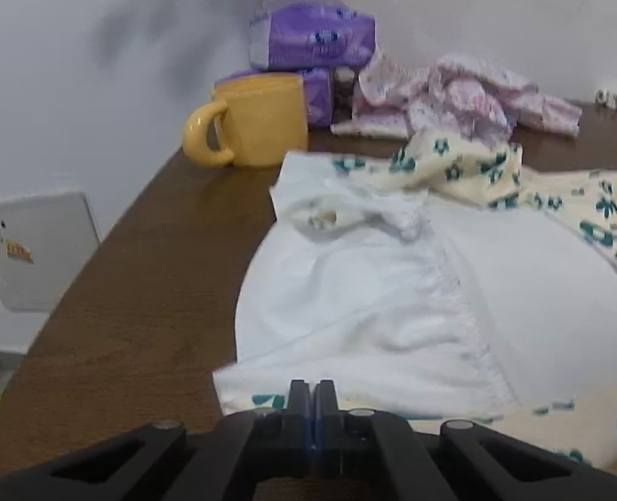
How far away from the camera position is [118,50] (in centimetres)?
71.3

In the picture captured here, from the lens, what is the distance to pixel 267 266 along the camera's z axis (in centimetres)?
27.8

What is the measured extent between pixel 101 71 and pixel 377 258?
0.72 m

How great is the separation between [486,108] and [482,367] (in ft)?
1.13

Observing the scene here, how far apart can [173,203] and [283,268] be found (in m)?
0.17

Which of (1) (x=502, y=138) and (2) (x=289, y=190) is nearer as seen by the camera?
(2) (x=289, y=190)

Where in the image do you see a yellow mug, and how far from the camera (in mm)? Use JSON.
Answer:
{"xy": [250, 122], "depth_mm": 419}

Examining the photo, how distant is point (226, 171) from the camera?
1.467 ft

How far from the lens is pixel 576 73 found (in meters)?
0.67

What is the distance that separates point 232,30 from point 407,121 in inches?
15.53

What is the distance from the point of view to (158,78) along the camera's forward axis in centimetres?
74.3

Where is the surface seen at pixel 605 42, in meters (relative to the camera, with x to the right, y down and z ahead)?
(0.535, -0.392, 0.628)

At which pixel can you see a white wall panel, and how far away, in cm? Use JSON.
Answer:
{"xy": [31, 245], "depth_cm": 95.0}

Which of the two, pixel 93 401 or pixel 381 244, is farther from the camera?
pixel 381 244

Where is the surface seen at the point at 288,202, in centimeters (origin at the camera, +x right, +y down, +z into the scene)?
(-1.5, -3.5, 32.8)

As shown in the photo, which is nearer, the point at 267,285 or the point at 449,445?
the point at 449,445

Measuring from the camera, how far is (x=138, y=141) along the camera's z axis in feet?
2.65

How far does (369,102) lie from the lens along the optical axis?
511mm

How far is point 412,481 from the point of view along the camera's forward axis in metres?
0.07
